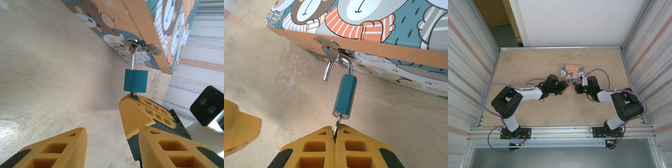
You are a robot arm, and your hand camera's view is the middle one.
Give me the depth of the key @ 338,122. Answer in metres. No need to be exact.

0.09 m

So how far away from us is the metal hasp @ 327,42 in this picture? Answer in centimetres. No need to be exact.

9 cm

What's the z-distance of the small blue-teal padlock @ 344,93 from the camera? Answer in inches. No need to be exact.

3 in

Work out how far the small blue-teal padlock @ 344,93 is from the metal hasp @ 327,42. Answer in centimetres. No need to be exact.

4 cm

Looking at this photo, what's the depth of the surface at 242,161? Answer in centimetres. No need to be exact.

20 cm

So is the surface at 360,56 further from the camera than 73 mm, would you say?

yes

